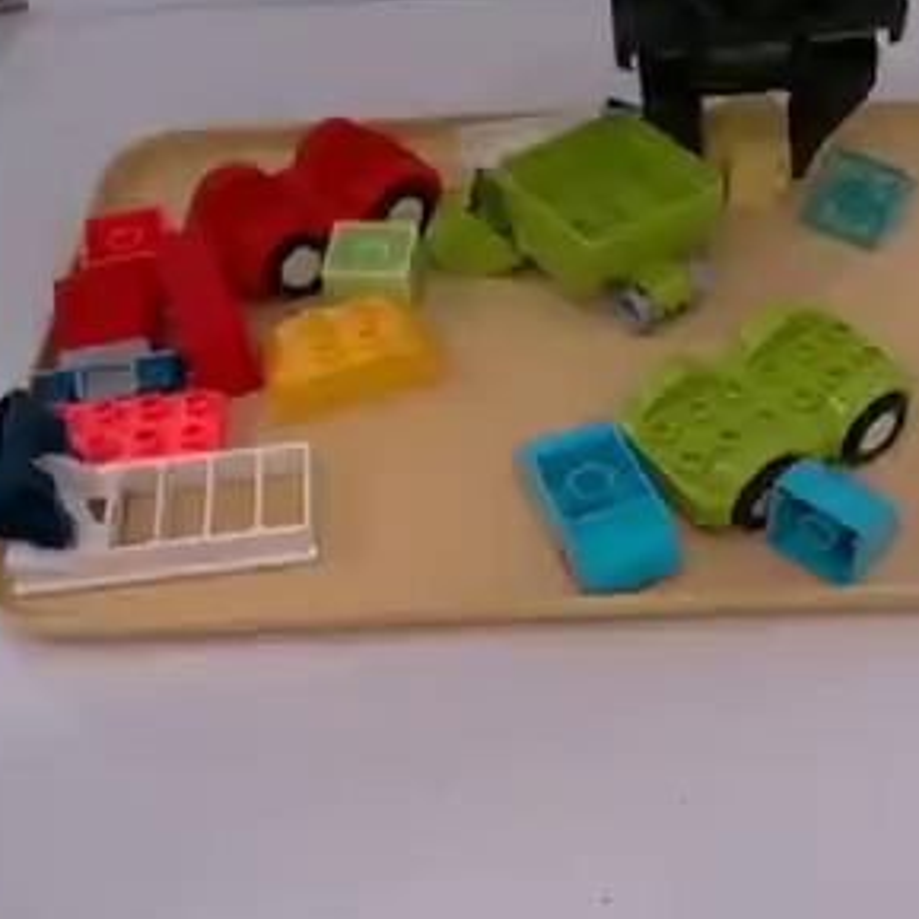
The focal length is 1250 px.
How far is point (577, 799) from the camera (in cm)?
35.0
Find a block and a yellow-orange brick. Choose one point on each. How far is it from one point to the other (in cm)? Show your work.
Block: pixel (596, 510), depth ≈ 39.0 cm
Yellow-orange brick: pixel (357, 357), depth ≈ 43.7 cm
Gap across the image ≈ 9.8 cm
Depth gap = 43.7 - 39.0 = 4.7 cm
Straight-line distance = √(gap across the image² + depth gap²) = √(9.8² + 4.7²) = 10.9 cm
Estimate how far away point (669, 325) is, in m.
0.472
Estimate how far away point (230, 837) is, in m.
0.346
